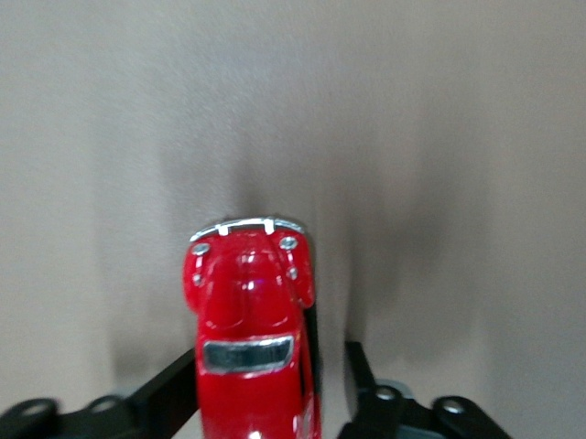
(1) Check whether the camera can see a toy car. Yes or no?
Solution: yes
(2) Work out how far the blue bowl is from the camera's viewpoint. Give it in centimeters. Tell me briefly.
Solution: No blue bowl in view, so I can't say.
